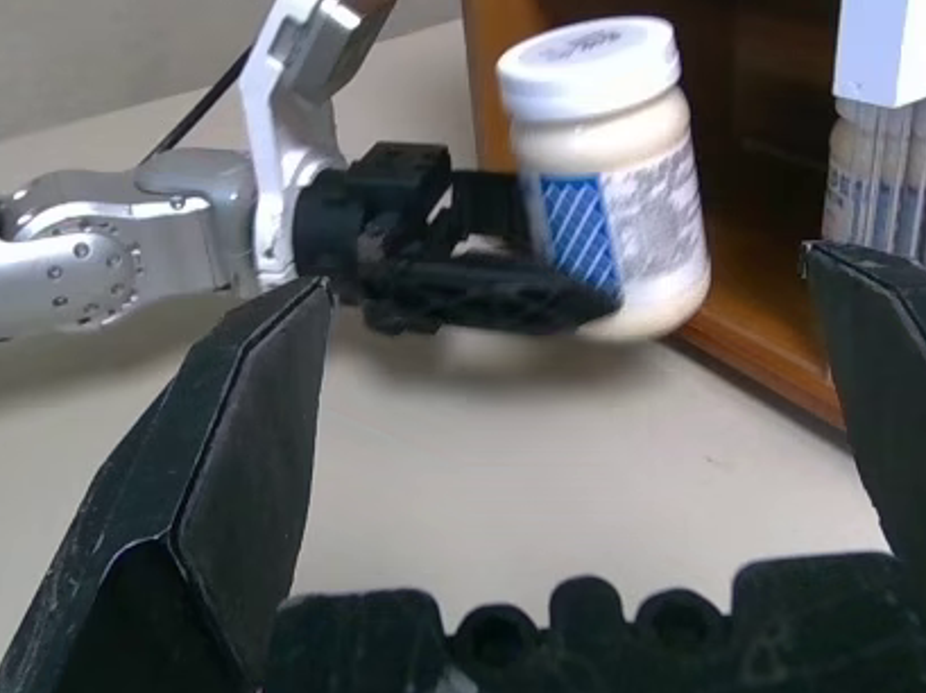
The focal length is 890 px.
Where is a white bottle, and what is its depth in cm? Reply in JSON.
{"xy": [594, 100], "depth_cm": 25.4}
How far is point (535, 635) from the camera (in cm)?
6.1
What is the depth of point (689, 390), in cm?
32.7
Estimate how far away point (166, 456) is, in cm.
7.3
